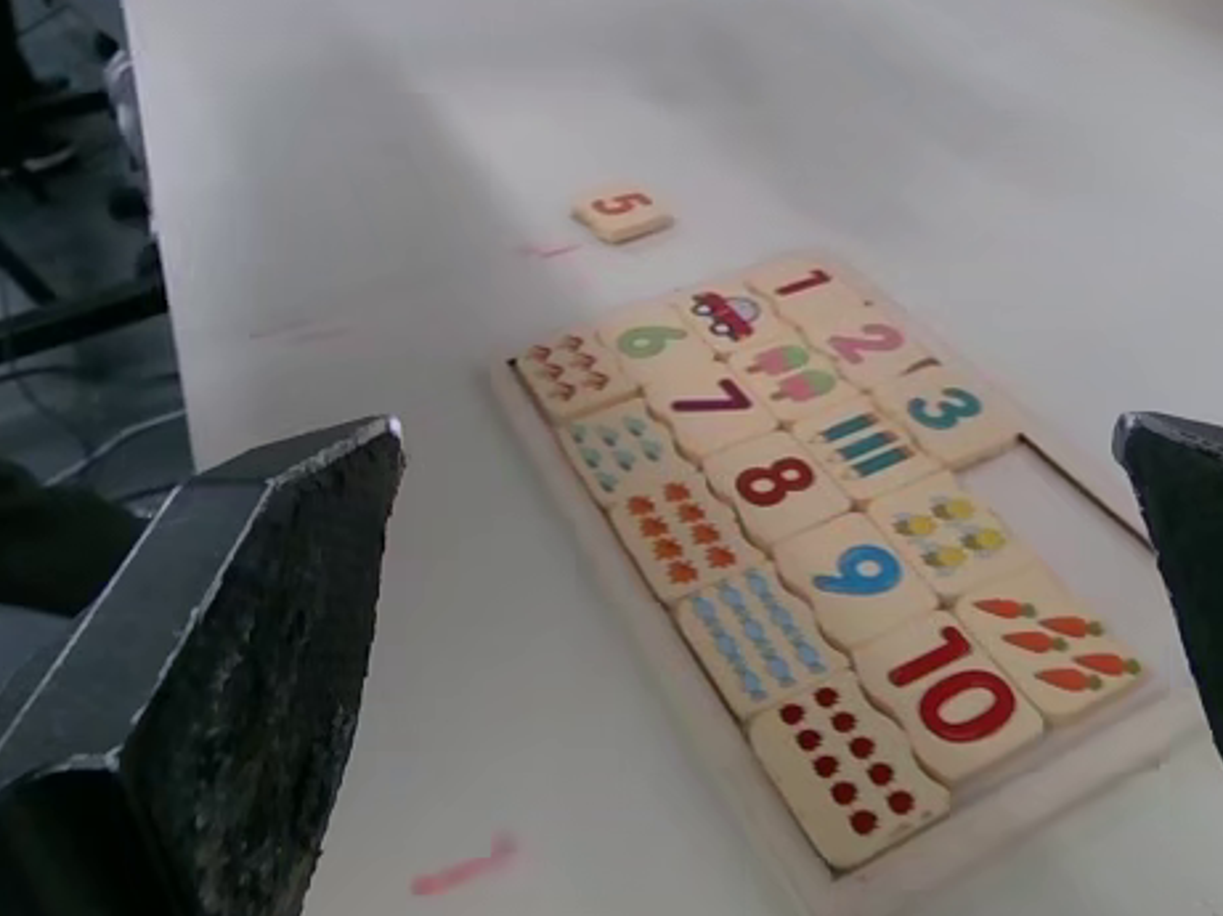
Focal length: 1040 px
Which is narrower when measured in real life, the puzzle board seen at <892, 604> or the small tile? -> the small tile
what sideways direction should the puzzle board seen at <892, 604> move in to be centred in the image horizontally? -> left
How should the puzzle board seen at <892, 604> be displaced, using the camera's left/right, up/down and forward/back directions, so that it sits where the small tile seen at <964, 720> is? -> right 10 mm, down 19 mm, back 25 mm
